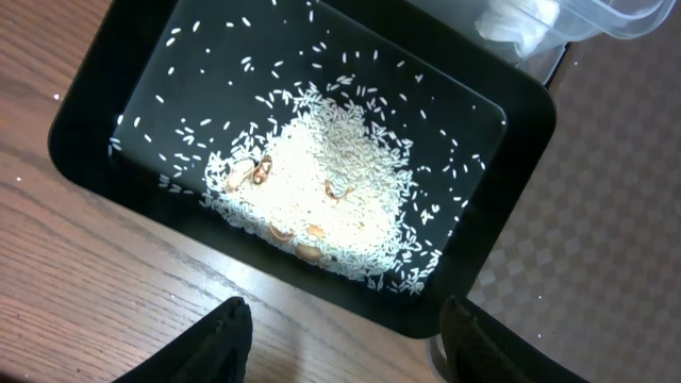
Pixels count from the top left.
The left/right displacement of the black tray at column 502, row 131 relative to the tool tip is 121 mm right.
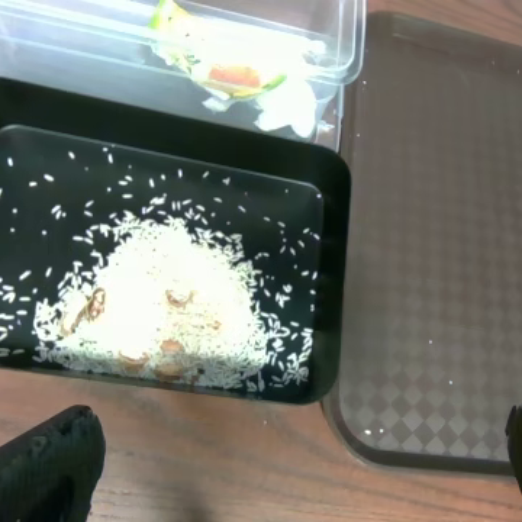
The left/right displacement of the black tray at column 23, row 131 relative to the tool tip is 205 mm left.
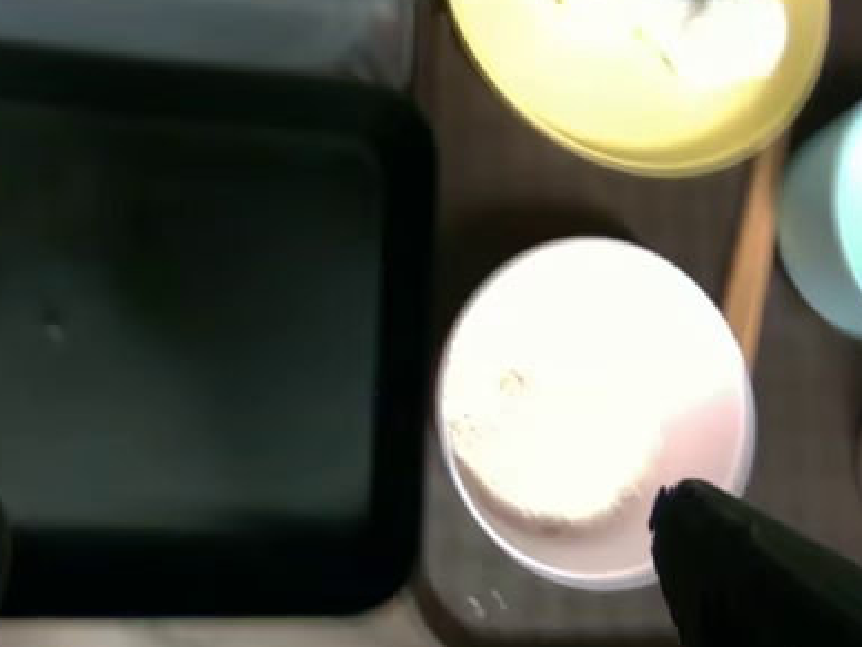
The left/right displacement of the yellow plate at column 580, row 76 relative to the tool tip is 112 mm right.
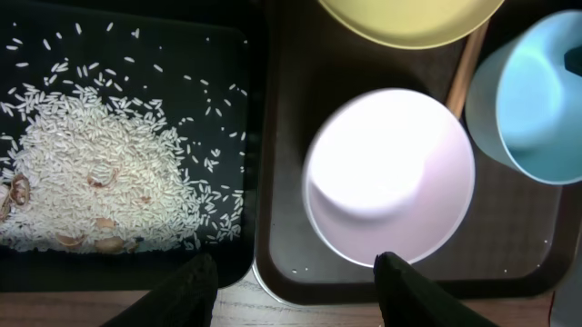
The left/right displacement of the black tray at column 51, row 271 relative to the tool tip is 160 mm left.
